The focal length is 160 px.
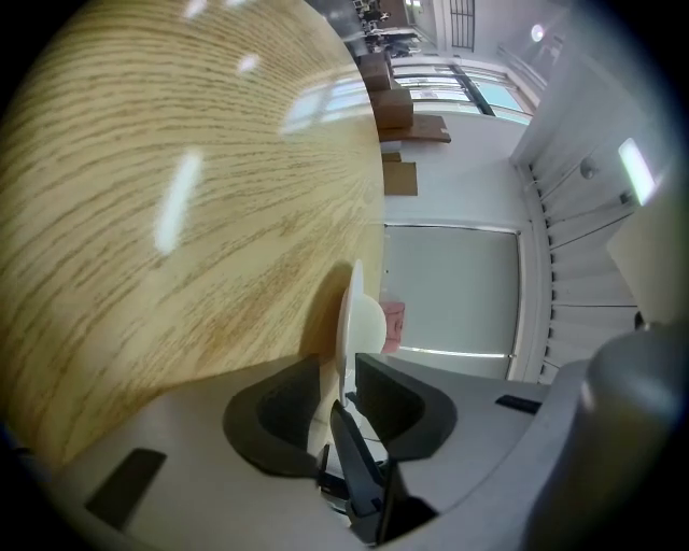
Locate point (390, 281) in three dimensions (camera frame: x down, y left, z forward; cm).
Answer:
(7.6, -65.7, 211.2)

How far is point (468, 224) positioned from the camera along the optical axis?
177.2 centimetres

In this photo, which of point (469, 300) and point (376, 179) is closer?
point (376, 179)

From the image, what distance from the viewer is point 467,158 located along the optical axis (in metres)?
1.73

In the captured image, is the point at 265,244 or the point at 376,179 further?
the point at 376,179

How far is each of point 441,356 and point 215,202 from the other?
2.49 metres

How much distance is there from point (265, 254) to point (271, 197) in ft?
0.08

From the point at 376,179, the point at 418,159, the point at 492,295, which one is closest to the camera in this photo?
the point at 376,179

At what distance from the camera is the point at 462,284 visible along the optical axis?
1.81 metres

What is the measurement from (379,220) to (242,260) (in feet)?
1.24

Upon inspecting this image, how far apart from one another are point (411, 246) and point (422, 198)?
68.5 cm

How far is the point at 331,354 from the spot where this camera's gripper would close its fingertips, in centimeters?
5.5

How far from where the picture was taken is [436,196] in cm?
188.3

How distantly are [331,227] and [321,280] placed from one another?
0.04 metres

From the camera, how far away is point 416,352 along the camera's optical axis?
1933 millimetres

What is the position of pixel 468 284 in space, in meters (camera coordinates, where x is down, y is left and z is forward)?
(0.115, -1.645, 1.779)

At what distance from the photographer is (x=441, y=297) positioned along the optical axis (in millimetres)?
1884

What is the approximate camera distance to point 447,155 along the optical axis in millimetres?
1832

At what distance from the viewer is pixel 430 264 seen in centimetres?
196.9

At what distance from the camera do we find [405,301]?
2.03m

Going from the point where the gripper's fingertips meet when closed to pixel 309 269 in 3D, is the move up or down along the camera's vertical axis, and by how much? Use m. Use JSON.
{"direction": "up", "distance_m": 0.057}

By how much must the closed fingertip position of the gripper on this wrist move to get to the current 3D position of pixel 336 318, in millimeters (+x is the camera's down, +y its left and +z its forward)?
(-11, 12, 49)

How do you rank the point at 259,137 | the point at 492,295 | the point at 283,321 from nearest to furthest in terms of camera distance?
the point at 259,137
the point at 283,321
the point at 492,295

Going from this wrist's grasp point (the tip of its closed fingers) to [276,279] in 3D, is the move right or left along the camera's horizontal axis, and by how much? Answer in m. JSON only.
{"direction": "left", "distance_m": 0.039}

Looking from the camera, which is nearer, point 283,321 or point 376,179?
point 283,321

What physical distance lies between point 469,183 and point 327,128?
8.812 feet

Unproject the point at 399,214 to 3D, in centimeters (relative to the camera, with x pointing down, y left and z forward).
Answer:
(-82.0, -79.1, 203.5)
